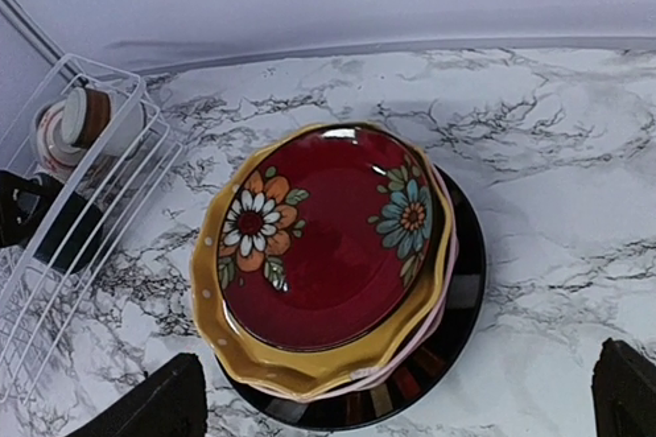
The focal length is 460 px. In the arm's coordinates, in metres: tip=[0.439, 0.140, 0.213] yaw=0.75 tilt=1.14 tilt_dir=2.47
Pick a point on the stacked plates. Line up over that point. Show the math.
Stacked plates: pixel (324, 235)
Where the gripper would land: (495, 419)
Error right in the image ≈ -0.094 m
Error up in the image ≈ 0.119 m
Image right, in the arm's axes = (cos(yaw), sin(yaw)) = (cos(0.75), sin(0.75)) = (0.732, 0.682)
Image up, in the arm's axes = (-sin(yaw), cos(yaw)) = (-0.682, 0.732)
Move = error right * image right + error up * image up = -0.094 * (0.732, 0.682) + 0.119 * (-0.682, 0.732) = (-0.150, 0.023) m
Goal = tip + move = (0.439, 0.140) + (-0.150, 0.023) = (0.289, 0.163) m
Distance to move = sqrt((-0.150)^2 + 0.023^2) = 0.152 m
Already lined up (within 0.02 m)? 0.152 >= 0.02, so no
